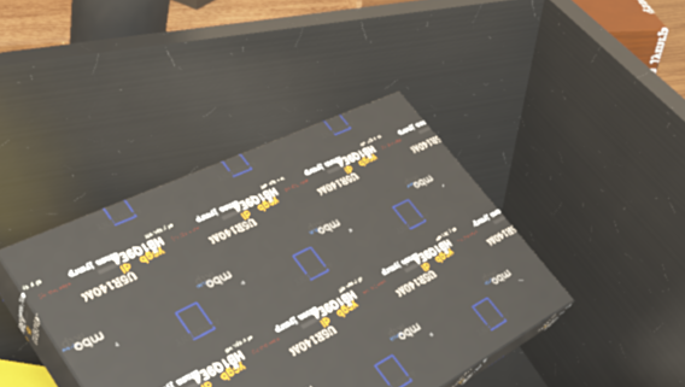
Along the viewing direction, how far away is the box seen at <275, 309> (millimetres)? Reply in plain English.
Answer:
In camera coordinates, the box seen at <275, 309> has a depth of 387 millimeters.
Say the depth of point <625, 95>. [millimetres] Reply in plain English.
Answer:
From the lens, point <625, 95> is about 473 millimeters away.
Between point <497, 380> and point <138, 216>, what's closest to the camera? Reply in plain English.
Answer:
Between point <497, 380> and point <138, 216>, the one more in the foreground is point <138, 216>.
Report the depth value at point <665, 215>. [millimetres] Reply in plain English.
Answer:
Looking through the camera, point <665, 215> is about 460 millimeters away.
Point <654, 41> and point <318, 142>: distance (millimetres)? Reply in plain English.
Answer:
distance from point <654, 41> to point <318, 142> is roughly 284 millimeters
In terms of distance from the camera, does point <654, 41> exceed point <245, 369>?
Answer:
yes
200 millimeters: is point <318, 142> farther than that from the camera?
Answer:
yes
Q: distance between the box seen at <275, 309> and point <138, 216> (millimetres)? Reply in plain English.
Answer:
The distance of the box seen at <275, 309> from point <138, 216> is about 65 millimeters.
